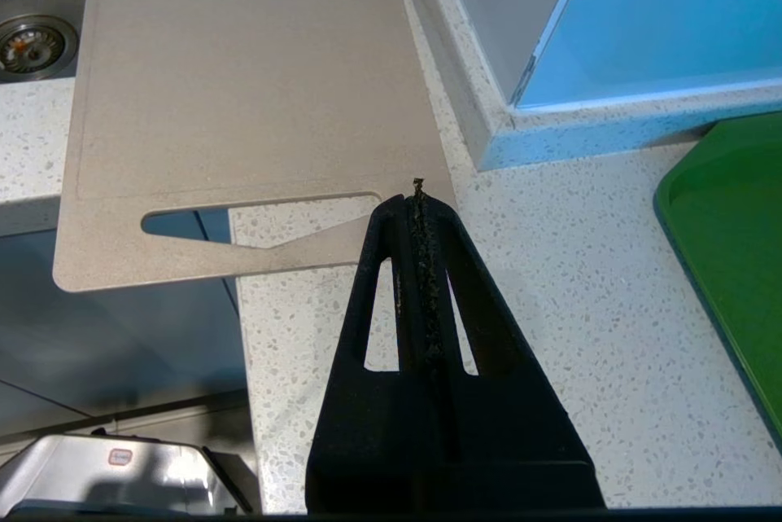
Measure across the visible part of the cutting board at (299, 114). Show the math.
Real size ≈ 23.5 cm
Endpoints: (72, 114), (433, 114)
Size in pixels = 433 − 72 = 361 px
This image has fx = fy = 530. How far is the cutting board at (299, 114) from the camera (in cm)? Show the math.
Depth = focal length × real size ÷ size in pixels = 530 × 23.5 ÷ 361 = 34.5 cm
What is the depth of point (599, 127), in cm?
32.4
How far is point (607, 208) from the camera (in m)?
0.334
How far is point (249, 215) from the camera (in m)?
0.312
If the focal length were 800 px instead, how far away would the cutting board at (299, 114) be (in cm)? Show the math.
Depth = focal length × real size ÷ size in pixels = 800 × 23.5 ÷ 361 = 52.1 cm
